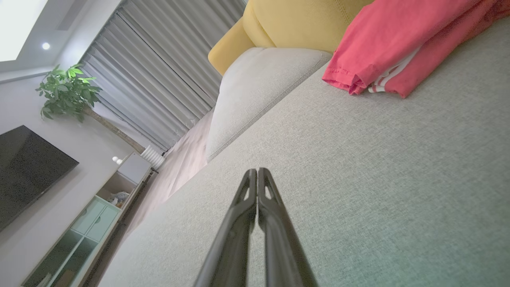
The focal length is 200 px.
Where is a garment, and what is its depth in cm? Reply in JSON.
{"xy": [399, 40], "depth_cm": 18.8}
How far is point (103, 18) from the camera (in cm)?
289.0
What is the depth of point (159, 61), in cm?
329.6
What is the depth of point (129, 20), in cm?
297.7
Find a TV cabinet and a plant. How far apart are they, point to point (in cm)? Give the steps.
TV cabinet: at (79, 223), depth ≈ 179.6 cm
Plant: at (67, 89), depth ≈ 254.3 cm
Gap in the image plane ≈ 177.5 cm
Depth gap = 254.3 − 179.6 = 74.7 cm
Straight-line distance = √(gap in the image plane² + depth gap²) = √(177.5² + 74.7²) = 192.6 cm
